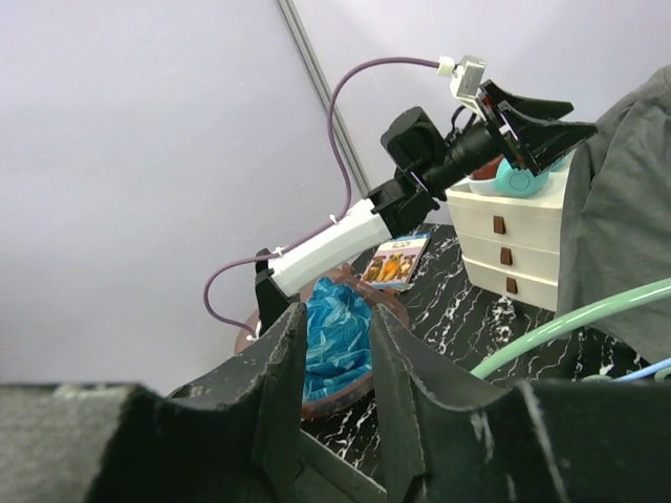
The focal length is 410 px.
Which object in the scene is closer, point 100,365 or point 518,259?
point 518,259

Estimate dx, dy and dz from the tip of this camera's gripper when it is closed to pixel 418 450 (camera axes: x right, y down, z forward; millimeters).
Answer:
(12, 6, -96)

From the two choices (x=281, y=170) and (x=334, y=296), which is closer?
(x=334, y=296)

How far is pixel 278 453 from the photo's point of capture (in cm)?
7.9

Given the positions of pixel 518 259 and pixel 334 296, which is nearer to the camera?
pixel 518 259

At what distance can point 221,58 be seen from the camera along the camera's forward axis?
96.8cm

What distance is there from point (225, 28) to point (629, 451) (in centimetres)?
112.4

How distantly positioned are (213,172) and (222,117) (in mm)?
134

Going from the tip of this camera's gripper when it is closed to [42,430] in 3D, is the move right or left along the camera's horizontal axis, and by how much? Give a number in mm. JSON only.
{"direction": "left", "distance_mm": 22}

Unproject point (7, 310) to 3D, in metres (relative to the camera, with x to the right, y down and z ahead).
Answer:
(-0.627, 0.103, 0.767)

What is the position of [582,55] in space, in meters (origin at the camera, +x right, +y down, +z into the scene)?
(0.423, -0.351, 0.708)

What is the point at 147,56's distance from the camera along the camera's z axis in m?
0.863

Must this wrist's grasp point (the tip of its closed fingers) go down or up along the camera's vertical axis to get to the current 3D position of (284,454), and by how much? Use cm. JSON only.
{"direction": "down", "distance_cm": 2.3}

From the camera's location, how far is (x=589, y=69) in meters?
0.715

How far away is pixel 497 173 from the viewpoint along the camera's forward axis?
29.23 inches

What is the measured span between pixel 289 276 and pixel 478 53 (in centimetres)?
60.7

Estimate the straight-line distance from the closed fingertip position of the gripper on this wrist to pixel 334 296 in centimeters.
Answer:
75.4

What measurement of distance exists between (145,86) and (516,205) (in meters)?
0.790

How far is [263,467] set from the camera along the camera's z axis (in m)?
0.065

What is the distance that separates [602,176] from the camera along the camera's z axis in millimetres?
525

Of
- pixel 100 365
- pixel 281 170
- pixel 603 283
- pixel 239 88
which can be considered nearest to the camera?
pixel 603 283

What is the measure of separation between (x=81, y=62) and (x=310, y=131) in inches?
22.20

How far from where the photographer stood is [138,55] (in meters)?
0.852

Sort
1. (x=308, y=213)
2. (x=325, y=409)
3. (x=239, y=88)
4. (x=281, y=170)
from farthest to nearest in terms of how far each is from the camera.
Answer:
1. (x=308, y=213)
2. (x=281, y=170)
3. (x=239, y=88)
4. (x=325, y=409)

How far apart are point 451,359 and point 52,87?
0.933m

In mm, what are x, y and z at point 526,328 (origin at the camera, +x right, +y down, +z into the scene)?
(371, 144, 810)

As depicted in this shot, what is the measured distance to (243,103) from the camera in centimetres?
102.0
